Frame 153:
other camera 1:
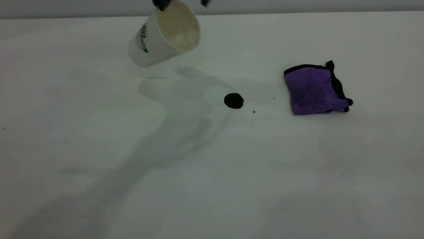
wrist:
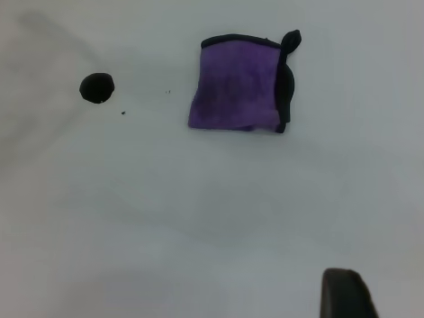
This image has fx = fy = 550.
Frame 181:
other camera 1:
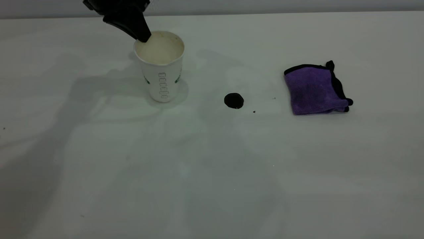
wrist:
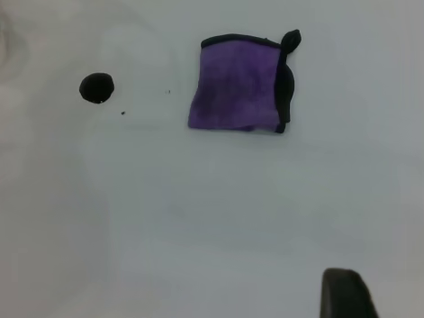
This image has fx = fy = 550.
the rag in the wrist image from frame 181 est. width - 10.3 centimeters
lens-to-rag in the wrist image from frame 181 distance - 57.8 centimeters
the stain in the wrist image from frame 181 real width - 3.9 centimeters
